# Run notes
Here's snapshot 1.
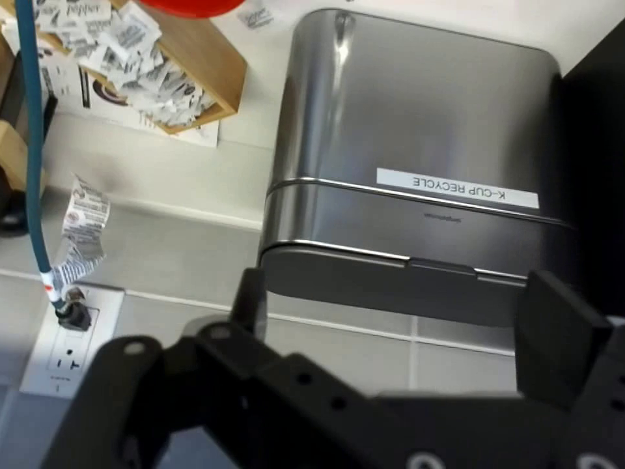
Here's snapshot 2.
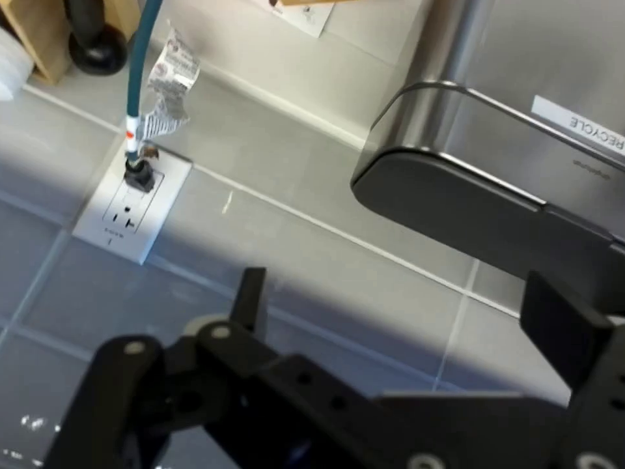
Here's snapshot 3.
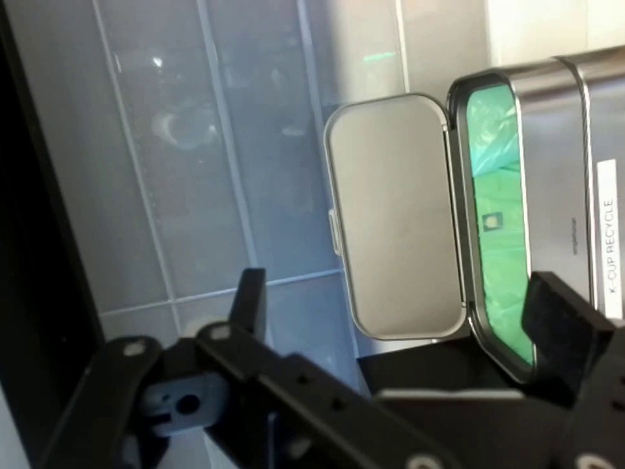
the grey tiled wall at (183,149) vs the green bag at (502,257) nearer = green bag
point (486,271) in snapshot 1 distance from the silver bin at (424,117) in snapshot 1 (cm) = 12
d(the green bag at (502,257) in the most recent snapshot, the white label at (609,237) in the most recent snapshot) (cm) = 7
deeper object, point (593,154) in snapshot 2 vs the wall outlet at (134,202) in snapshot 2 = wall outlet at (134,202) in snapshot 2
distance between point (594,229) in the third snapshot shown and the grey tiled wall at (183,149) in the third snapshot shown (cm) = 40
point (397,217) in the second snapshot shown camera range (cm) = 38
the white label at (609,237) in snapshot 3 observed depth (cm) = 33
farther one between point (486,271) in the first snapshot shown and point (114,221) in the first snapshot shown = point (114,221) in the first snapshot shown
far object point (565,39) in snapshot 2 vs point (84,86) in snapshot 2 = point (84,86) in snapshot 2
